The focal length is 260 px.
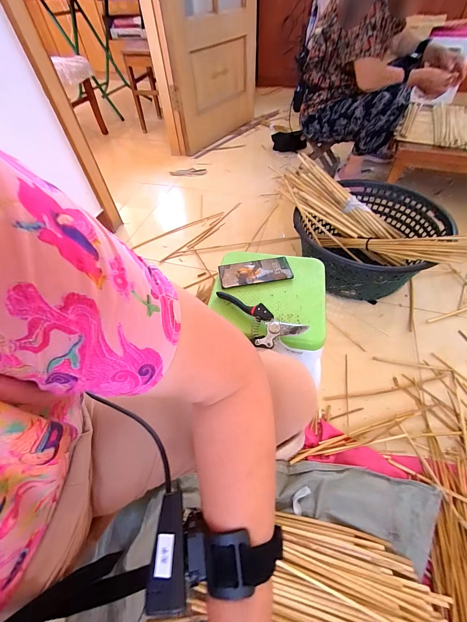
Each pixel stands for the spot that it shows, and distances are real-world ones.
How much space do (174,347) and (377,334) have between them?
861 millimetres

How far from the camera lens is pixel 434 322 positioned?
2.842ft

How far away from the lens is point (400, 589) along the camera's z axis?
46.8 centimetres

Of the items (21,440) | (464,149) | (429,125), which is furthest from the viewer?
(429,125)

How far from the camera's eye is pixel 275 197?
53.36 inches

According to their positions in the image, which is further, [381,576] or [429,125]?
[429,125]

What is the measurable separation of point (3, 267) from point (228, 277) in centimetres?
48.5

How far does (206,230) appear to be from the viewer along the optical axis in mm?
1259

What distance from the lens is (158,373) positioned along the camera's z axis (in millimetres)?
158

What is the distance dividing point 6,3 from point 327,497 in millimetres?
1527

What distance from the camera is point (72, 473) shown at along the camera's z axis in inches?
11.72

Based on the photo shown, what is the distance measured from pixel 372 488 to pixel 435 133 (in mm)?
1501

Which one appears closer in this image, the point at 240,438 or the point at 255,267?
the point at 240,438

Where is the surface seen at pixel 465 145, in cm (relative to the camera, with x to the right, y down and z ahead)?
(96.9, -69.2, 108.2)

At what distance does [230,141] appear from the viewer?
6.244 ft

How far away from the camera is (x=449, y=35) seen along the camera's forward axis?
1599 millimetres

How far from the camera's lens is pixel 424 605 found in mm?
457

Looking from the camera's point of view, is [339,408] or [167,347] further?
[339,408]

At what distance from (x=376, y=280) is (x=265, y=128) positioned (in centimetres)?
182.6

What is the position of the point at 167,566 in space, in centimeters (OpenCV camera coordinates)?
(-4.8, 18.8, 19.0)

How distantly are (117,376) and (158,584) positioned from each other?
167 mm

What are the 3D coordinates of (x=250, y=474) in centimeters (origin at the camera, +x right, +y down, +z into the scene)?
(1.3, 12.4, 19.6)

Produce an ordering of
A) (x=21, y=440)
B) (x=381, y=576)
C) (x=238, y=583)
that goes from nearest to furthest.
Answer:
(x=21, y=440), (x=238, y=583), (x=381, y=576)
